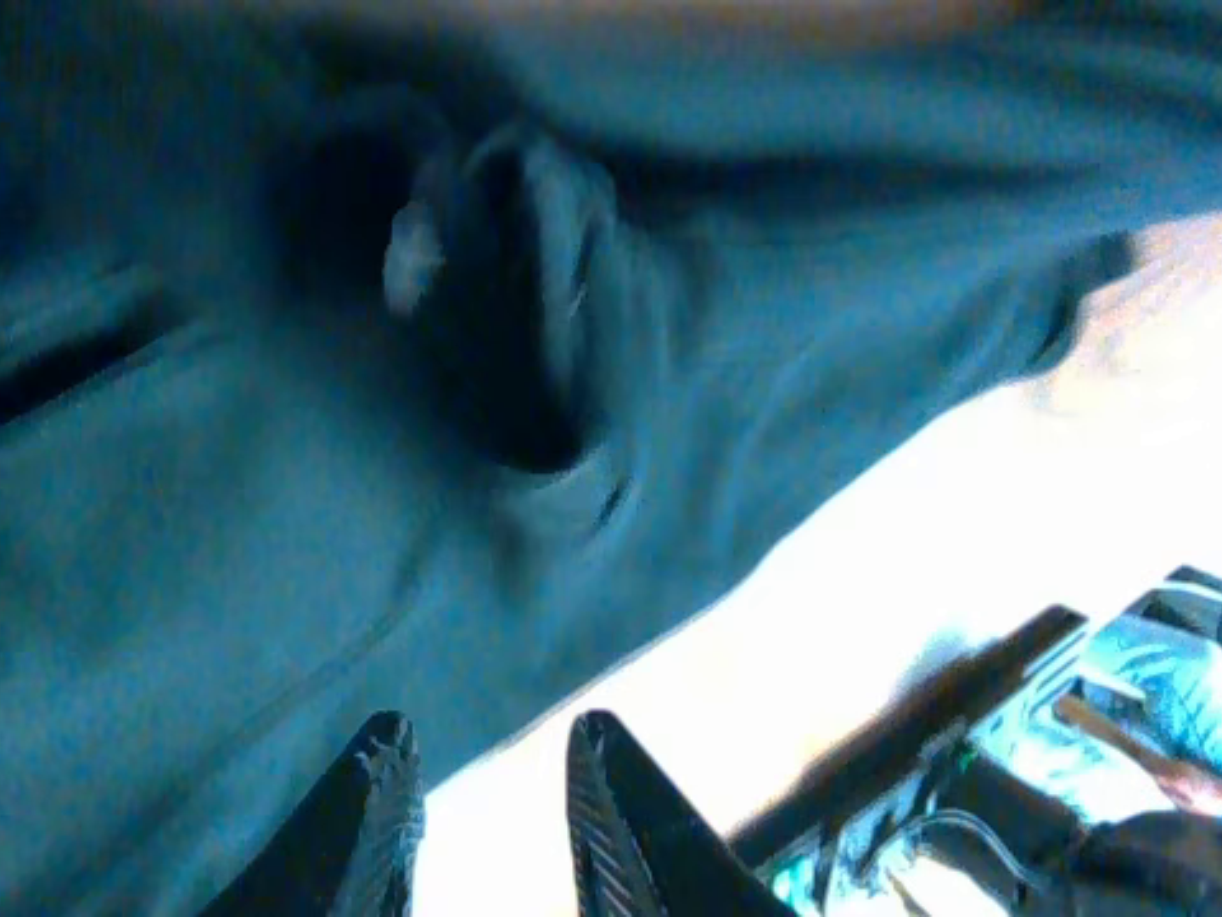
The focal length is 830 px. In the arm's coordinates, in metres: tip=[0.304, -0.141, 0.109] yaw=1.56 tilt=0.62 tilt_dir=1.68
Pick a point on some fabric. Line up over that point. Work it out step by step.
Fabric: pixel (141, 510)
Going straight down, the gripper lands at: (179, 435)
Error right in the picture ≈ -0.011 m
Error up in the picture ≈ -0.015 m
Picture right, in the arm's axes = (cos(yaw), sin(yaw)) = (cos(1.56), sin(1.56)) = (0.011, 1.000)
Picture up, in the arm's axes = (-sin(yaw), cos(yaw)) = (-1.000, 0.011)
Move = error right · picture right + error up · picture up = -0.011 · (0.011, 1.000) + (-0.015) · (-1.000, 0.011) = (0.015, -0.011) m
Goal = tip + move = (0.304, -0.141) + (0.015, -0.011) = (0.319, -0.152) m
Distance to move = √(0.015² + (-0.011)²) = 0.019 m
Lined up already (within 0.02 m)? 0.019 < 0.02, so yes
